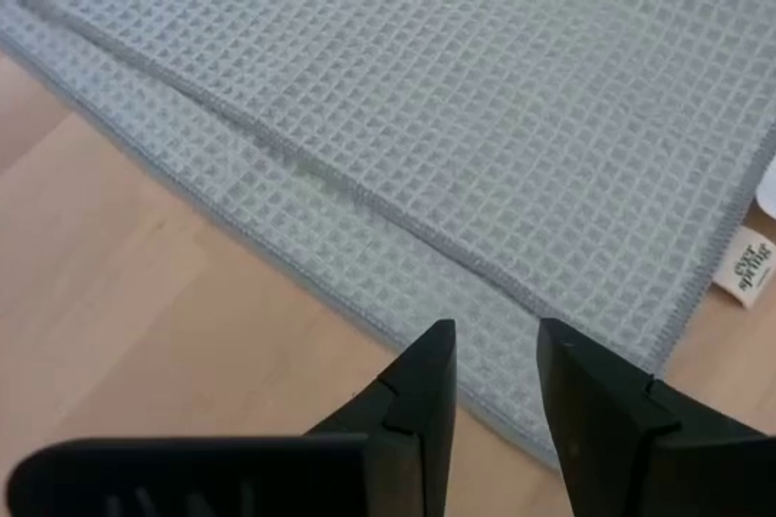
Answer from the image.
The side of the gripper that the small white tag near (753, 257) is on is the right.
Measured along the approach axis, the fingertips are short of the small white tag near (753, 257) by 6.7 cm.
